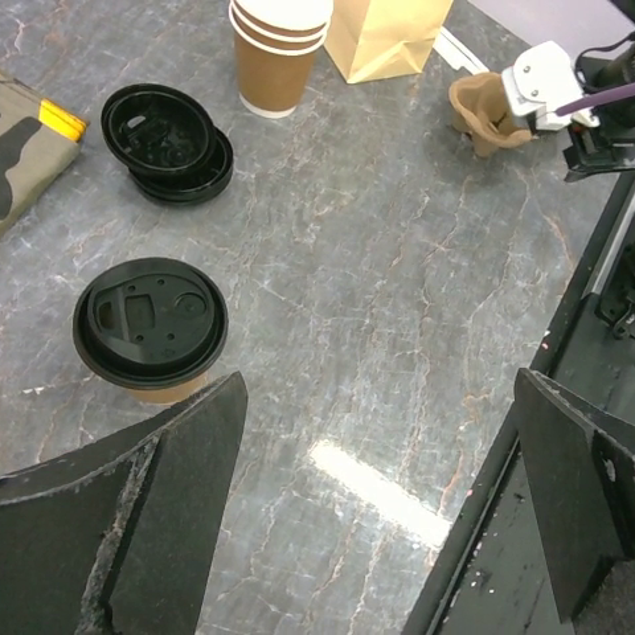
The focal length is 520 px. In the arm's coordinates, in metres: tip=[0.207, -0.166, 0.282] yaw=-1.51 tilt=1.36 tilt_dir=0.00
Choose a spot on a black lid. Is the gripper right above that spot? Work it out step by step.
Black lid: pixel (152, 316)
Going straight down, the gripper lands at: (284, 505)
Gap right in the image ≈ -0.098 m
Gap up in the image ≈ 0.092 m
Image right, in the arm's axes = (cos(yaw), sin(yaw)) = (cos(-1.51), sin(-1.51)) = (0.061, -0.998)
Image up, in the arm's axes = (-sin(yaw), cos(yaw)) = (0.998, 0.061)
Move = gap right · image right + gap up · image up = -0.098 · (0.061, -0.998) + 0.092 · (0.998, 0.061) = (0.086, 0.103) m
Goal = tip + move = (0.207, -0.166) + (0.086, 0.103) = (0.293, -0.063) m
Length of the move = √(0.086² + 0.103²) = 0.134 m
Lined up (within 0.02 m)? 0.134 ≥ 0.02, so no
